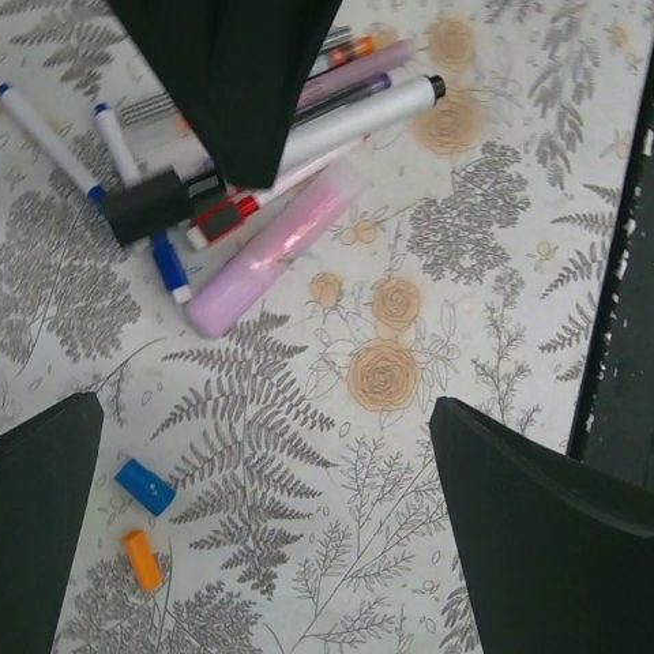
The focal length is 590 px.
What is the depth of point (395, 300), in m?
0.323
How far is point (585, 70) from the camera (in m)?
0.328
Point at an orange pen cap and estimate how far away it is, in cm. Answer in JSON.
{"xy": [135, 541], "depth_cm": 30.8}
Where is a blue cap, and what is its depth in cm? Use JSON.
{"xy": [143, 484], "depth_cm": 30.4}
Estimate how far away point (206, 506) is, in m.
0.319
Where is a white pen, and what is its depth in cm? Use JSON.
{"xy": [19, 108], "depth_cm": 30.0}
